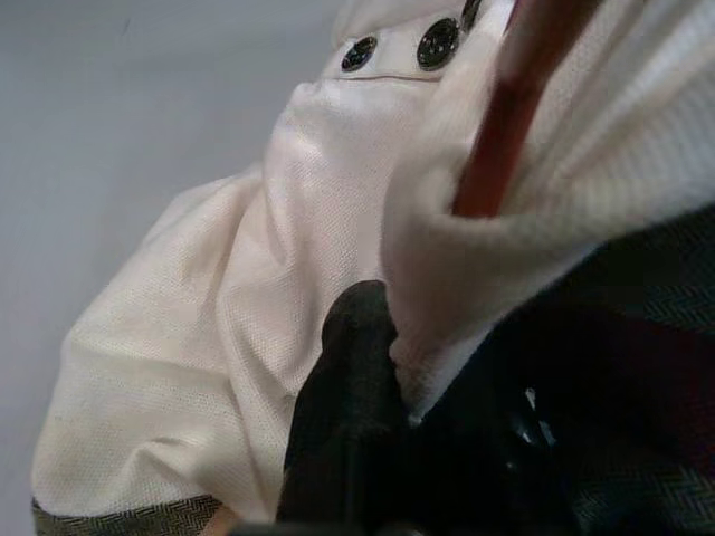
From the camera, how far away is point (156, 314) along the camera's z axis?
119 millimetres

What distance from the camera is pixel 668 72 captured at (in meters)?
0.061

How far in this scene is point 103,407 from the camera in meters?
0.102

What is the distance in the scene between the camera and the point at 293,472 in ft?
0.191

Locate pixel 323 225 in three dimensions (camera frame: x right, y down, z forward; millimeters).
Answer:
(-9, -12, 111)

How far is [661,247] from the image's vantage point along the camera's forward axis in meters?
0.067

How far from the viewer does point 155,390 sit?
0.105m

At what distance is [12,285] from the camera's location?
196mm

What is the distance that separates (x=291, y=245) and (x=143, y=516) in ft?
0.216

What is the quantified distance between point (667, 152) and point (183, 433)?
101 mm

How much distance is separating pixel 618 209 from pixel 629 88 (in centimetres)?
1.9

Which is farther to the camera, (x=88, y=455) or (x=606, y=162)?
(x=88, y=455)

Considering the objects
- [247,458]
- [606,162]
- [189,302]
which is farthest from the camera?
[189,302]

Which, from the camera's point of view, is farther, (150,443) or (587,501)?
(150,443)

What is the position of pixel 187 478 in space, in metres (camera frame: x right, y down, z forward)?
(-0.036, 0.042, 0.093)

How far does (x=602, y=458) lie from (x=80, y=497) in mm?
100

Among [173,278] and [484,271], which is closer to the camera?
[484,271]

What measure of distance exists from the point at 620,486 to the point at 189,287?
0.106 m

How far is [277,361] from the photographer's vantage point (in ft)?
0.328

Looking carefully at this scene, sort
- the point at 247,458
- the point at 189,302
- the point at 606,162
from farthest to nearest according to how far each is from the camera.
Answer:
the point at 189,302
the point at 247,458
the point at 606,162

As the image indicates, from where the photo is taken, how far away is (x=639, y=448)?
67mm

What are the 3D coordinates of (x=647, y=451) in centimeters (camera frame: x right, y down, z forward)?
(4.3, 2.6, 6.6)
